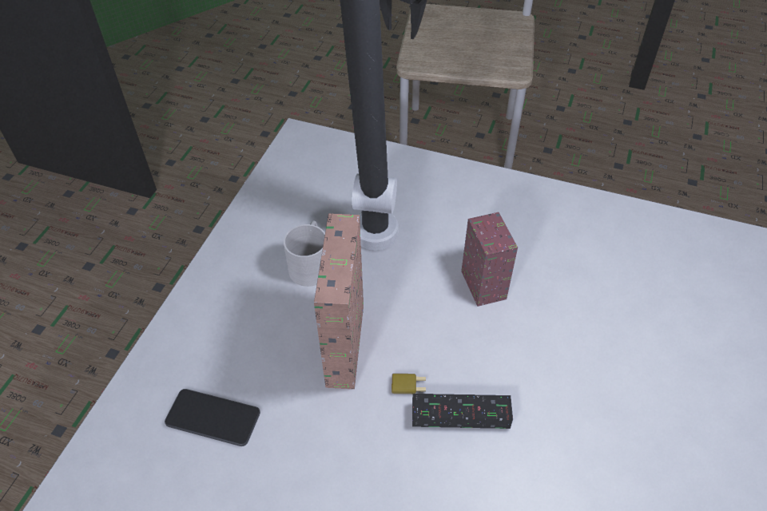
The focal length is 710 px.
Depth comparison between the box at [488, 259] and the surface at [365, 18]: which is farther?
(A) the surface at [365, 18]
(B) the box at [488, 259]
B
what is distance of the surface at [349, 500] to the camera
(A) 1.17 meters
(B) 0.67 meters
A
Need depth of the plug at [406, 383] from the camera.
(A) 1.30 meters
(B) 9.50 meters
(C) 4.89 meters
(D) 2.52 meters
A
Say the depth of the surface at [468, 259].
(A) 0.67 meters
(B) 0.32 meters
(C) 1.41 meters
C
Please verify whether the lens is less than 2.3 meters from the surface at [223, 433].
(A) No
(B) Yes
B
